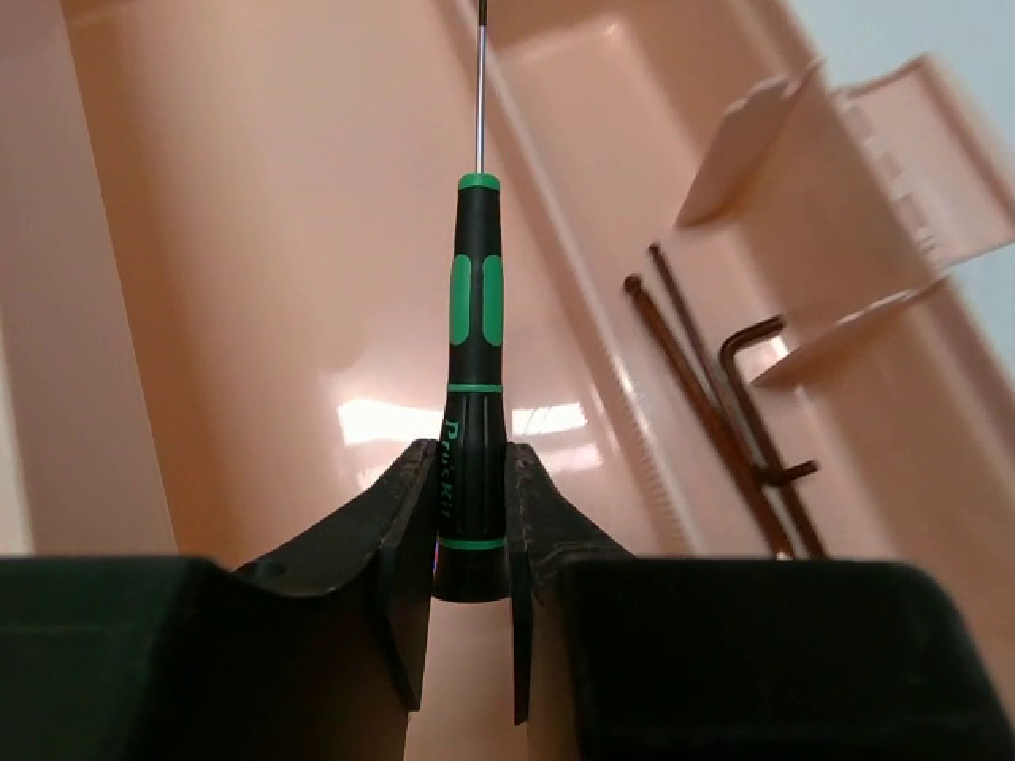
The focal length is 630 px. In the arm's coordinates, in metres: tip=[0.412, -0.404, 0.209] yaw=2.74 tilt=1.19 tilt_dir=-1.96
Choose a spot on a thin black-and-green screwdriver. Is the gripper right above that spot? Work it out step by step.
Thin black-and-green screwdriver: pixel (473, 435)
Going straight down, the gripper lands at: (473, 456)
Error right in the picture ≈ 0.000 m
Error up in the picture ≈ 0.002 m
Picture right, in the arm's axes = (cos(yaw), sin(yaw)) = (cos(2.74), sin(2.74)) = (-0.920, 0.391)
Picture up, in the arm's axes = (-sin(yaw), cos(yaw)) = (-0.391, -0.920)
Move = error right × picture right + error up × picture up = 0.000 × (-0.920, 0.391) + 0.002 × (-0.391, -0.920) = (-0.001, -0.002) m
Target = tip + move = (0.412, -0.404) + (-0.001, -0.002) = (0.411, -0.406) m
Length of the move = √((-0.001)² + (-0.002)²) = 0.002 m
Lined up (within 0.02 m)? 0.002 < 0.02, so yes
